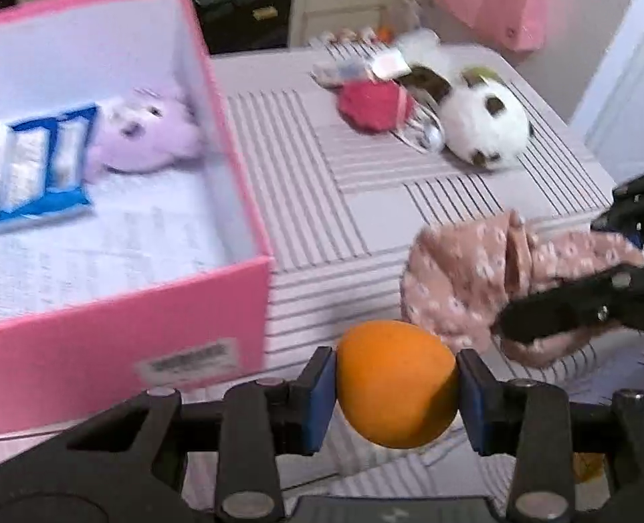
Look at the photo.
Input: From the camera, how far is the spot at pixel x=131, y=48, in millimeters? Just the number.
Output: 372
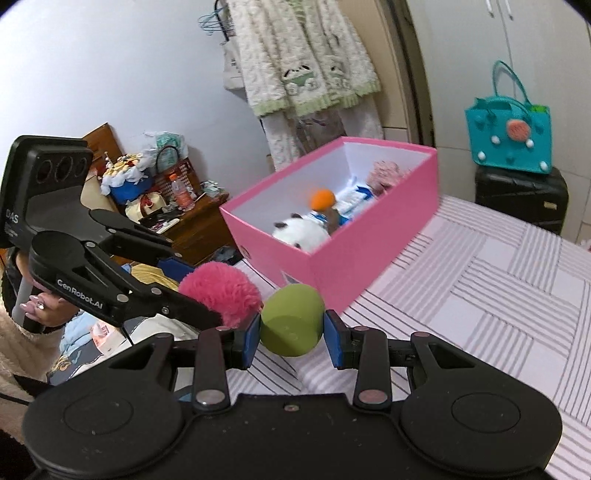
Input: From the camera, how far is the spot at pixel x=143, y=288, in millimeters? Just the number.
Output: 151
